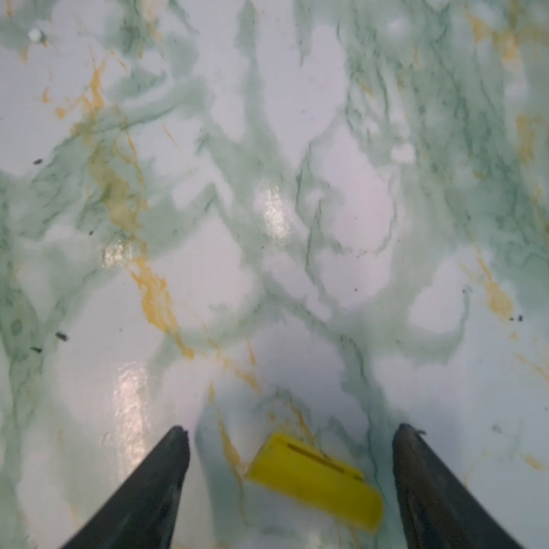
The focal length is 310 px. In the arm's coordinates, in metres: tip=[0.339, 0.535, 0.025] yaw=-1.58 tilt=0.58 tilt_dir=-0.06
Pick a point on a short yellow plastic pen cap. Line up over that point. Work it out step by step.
Short yellow plastic pen cap: at (315, 479)
Spot straight below the gripper: (283, 438)
Gap right in the image ~ 0.010 m
Gap up in the image ~ -0.010 m
Image right, in the arm's axes = (cos(yaw), sin(yaw)) = (cos(-1.58), sin(-1.58)) = (-0.009, -1.000)
Image up, in the arm's axes = (-sin(yaw), cos(yaw)) = (1.000, -0.009)
Move = gap right * image right + gap up * image up = 0.010 * (-0.009, -1.000) + (-0.010) * (1.000, -0.009) = (-0.010, -0.010) m
Goal = tip + move = (0.339, 0.535) + (-0.010, -0.010) = (0.329, 0.525) m
Length of the move = sqrt((-0.010)**2 + (-0.010)**2) = 0.014 m
Already lined up (within 0.02 m)? 0.014 < 0.02, so yes
